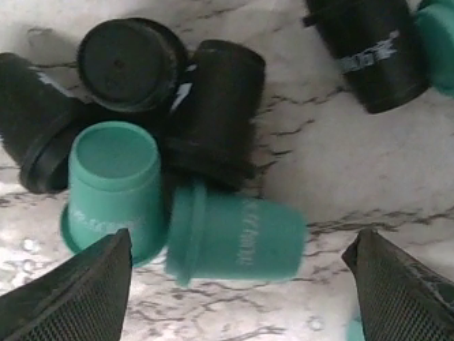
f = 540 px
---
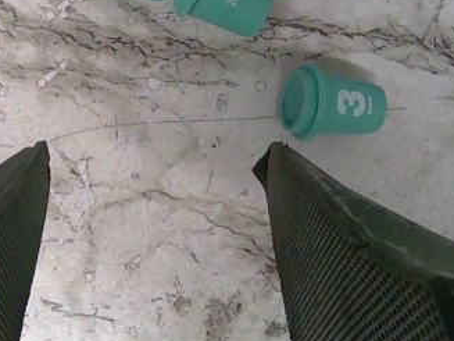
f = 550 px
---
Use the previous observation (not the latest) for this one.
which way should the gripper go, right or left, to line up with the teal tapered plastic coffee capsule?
left

